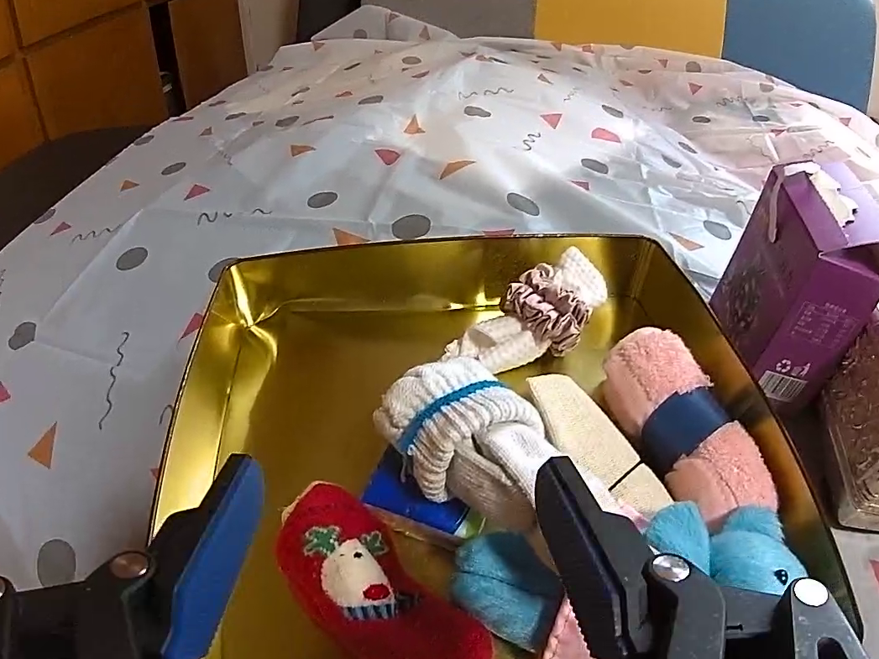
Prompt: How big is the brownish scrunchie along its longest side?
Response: 4.7 cm

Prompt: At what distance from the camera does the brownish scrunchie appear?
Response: 27.0 cm

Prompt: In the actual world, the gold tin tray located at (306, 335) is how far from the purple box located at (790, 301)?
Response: 28.9 cm

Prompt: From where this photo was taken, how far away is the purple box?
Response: 21.8 cm

